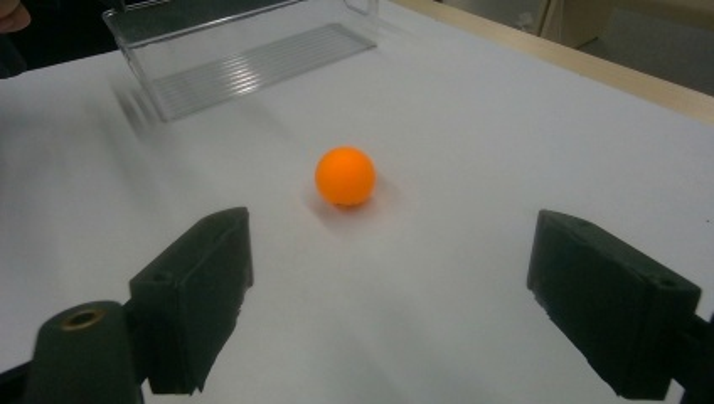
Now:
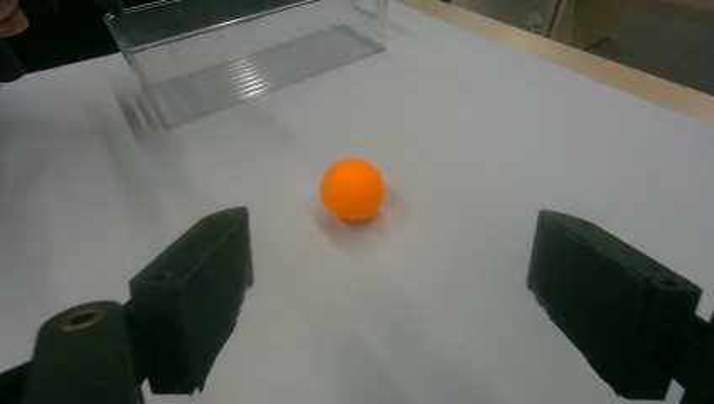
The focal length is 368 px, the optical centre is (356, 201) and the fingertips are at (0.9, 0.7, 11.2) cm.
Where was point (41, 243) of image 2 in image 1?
[43, 236]
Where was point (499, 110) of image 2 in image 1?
[488, 103]
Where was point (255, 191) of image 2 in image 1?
[251, 181]
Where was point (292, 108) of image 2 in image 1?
[286, 102]
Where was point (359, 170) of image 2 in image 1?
[352, 158]
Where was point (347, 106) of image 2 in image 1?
[340, 101]
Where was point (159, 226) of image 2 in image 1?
[159, 217]
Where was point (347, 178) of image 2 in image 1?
[340, 166]
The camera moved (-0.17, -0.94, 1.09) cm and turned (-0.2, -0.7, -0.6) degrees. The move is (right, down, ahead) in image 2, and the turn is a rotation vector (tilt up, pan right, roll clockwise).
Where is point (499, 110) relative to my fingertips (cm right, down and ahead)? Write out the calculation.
Match in image 1: (488, 103)
Lens distortion: small
Corrected for the turn = (488, 103) rotated by (0.2, 0.7, 0.6) degrees = (494, 103)
Parallax in y = 103 − 110 = -7 px, too small to triangulate
Estimated depth ≈ 32.7 cm
Right of the camera = (x − centre x) × depth ÷ focal length = (499 − 356) × 32.7 ÷ 368 = 12.7 cm
Down from the camera = (y − centre y) × depth ÷ focal length = (110 − 201) × 32.7 ÷ 368 = -8.1 cm
Offset = (right, down, depth) − fingertips = (12.7, -8.1, 32.7) − (0.9, 0.7, 11.2) = (11.8, -8.8, 21.5) cm
Would closing now pinch that exact spot? no
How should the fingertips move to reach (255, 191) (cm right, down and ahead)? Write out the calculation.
Match in image 1: (251, 181)
Lens distortion: small
Corrected for the turn = (251, 181) rotated by (0.2, 0.7, 0.6) degrees = (256, 179)
Parallax in y = 179 − 191 = -12 px
Pixels from centre = 179 − 201 = -22 px
Depth = (focal length × move down − pixels from centre × move ahead) ÷ parallax = (368 × (-0.94) − (-22) × 1.09) ÷ (-12) = (-345.92 − (-23.98)) ÷ (-12) = -321.94 ÷ (-12) = 26.8 cm
Right of the camera = (x − centre x) × depth ÷ focal length = (255 − 356) × 26.8 ÷ 368 = -7.4 cm
Down from the camera = (y − centre y) × depth ÷ focal length = (191 − 201) × 26.8 ÷ 368 = -0.7 cm
Offset = (right, down, depth) − fingertips = (-7.4, -0.7, 26.8) − (0.9, 0.7, 11.2) = (-8.3, -1.4, 15.6) cm
Would closing now pinch that exact spot? no
